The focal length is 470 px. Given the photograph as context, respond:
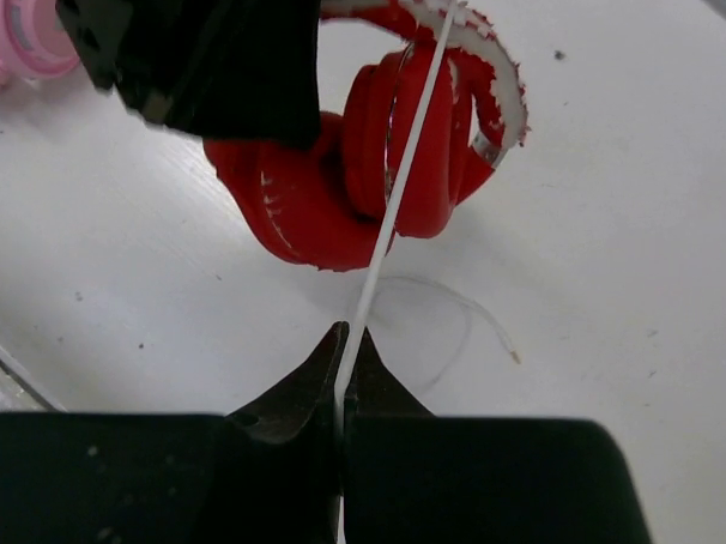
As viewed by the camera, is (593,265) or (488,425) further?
(593,265)

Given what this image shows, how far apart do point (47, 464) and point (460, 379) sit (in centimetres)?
41.2

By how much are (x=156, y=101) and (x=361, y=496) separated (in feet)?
0.431

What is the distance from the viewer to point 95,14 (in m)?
0.127

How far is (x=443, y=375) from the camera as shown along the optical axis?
42.0 cm

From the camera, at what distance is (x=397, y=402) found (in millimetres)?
84

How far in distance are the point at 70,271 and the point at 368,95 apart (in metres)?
0.350

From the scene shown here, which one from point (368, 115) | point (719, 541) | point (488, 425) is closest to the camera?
point (488, 425)

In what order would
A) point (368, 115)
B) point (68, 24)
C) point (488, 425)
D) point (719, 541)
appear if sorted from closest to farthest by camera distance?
1. point (488, 425)
2. point (68, 24)
3. point (368, 115)
4. point (719, 541)

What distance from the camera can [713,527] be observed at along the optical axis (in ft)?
1.364

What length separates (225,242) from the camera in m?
0.424

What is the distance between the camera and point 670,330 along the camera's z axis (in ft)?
1.413

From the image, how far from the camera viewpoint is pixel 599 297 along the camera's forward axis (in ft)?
1.415

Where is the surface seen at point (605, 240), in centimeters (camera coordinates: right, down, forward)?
(22.8, -3.0, 43.6)

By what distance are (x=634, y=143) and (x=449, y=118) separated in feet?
1.127

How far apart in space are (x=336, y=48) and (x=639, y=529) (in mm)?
475

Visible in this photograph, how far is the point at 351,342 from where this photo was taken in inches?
4.82

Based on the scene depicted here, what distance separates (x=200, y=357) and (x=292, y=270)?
0.112 meters

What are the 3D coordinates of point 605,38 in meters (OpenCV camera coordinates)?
(0.238, -0.229, 0.455)

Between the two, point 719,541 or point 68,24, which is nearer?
point 68,24

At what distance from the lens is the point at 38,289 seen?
0.415 meters

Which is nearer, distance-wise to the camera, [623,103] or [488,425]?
[488,425]

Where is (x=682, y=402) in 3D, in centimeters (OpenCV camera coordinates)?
(29.4, 12.0, 42.5)
